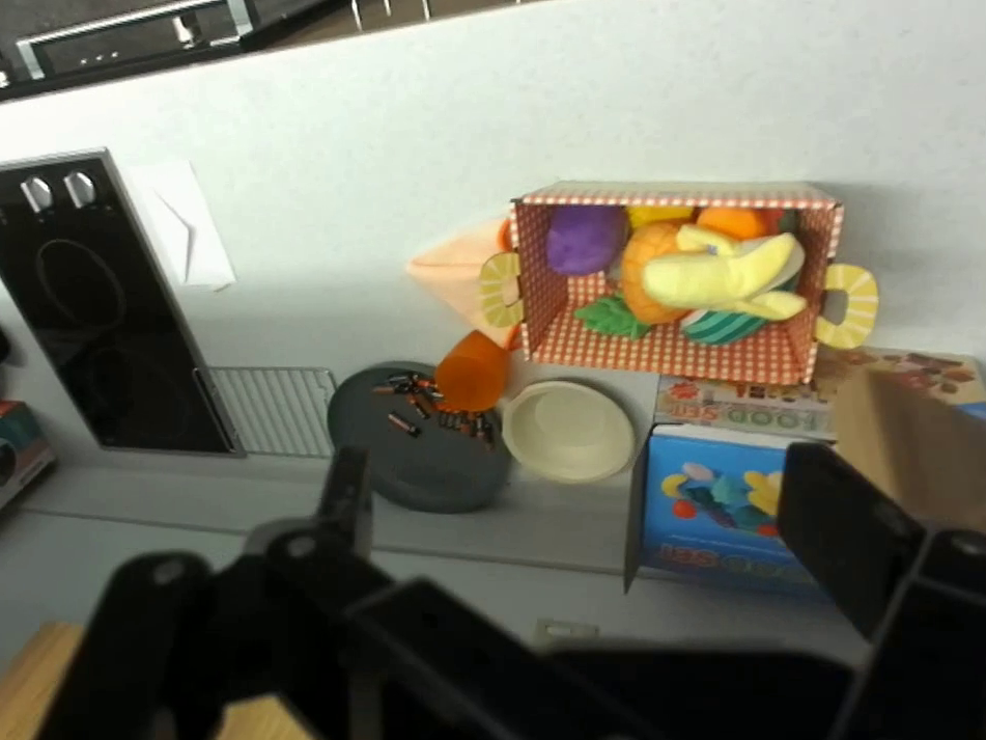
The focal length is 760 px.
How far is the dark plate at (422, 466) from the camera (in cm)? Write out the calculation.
True span ≈ 25.7 cm
Opposite edges: (341, 384), (496, 497)
Span in pixels = √((496 − 341)² + (497 − 384)²) = 192 px
Distance from the camera = focal length × true span / span in pixels = 760 × 25.7 / 192 = 101.7 cm
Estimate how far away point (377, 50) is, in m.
0.748
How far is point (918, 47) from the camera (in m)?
0.602
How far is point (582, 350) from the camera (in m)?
0.768
